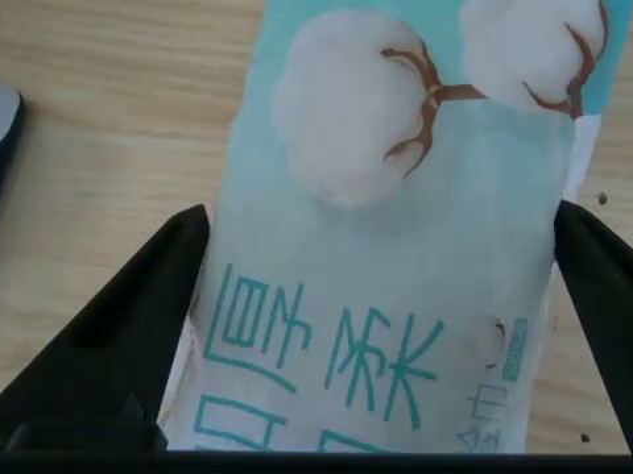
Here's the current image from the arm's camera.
- Tell me how far into the scene the surface at (50, 320) sits, measured from the camera. In millimetres, please. Answer in JSON.
- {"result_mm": 183}
- Tell me how far into the scene the surface at (41, 23) sits, measured from the camera. In millimetres, please. Answer in JSON.
- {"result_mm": 212}
- Tell me how far into the scene the surface at (616, 108) sits, measured from the camera. In millimetres, please. Answer in JSON.
- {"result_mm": 157}
- Tell me how far into the scene the surface at (557, 319) sits, measured from the camera. In millimetres, please. Answer in JSON.
- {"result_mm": 152}
